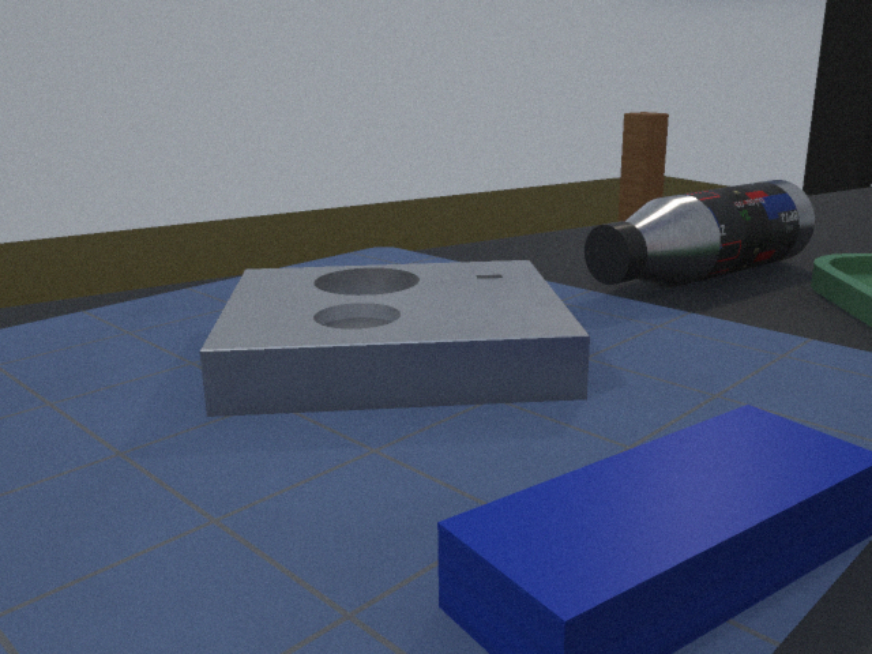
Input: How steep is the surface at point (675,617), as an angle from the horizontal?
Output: 90°.
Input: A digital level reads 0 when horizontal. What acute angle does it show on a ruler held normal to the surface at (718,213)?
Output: 43°.
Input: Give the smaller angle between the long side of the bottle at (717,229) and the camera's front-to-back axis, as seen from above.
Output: 55°.
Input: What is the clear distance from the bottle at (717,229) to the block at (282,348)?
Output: 0.039 m.
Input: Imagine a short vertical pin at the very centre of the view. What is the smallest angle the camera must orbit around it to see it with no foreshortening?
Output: 18°.
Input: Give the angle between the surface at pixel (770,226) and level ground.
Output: 78°.
